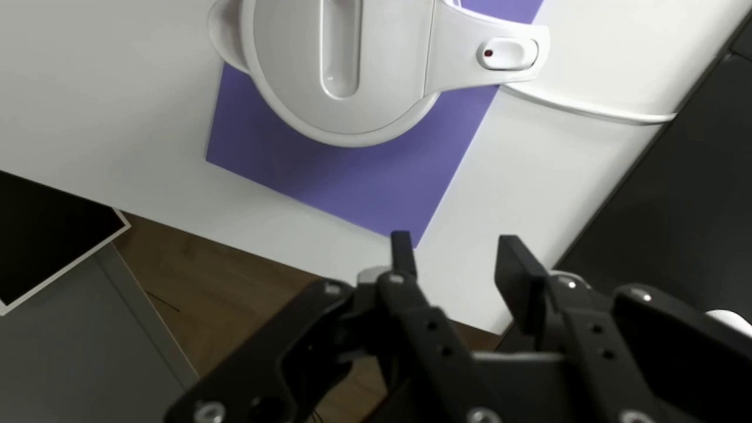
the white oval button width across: 17mm.
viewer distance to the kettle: 242mm.
